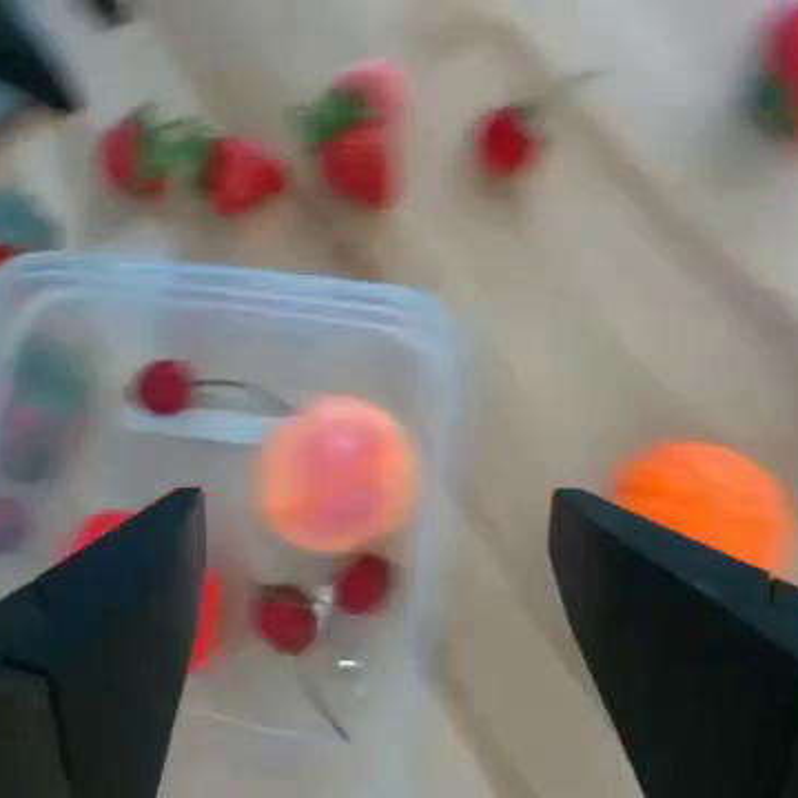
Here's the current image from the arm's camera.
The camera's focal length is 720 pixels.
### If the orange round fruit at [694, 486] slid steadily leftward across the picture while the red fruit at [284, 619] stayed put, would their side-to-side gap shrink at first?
yes

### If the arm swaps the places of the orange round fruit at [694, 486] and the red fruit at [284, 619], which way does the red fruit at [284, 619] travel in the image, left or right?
right

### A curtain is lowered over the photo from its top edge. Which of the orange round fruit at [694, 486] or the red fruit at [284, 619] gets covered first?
the orange round fruit

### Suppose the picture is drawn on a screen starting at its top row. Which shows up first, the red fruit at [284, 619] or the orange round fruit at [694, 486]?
the orange round fruit

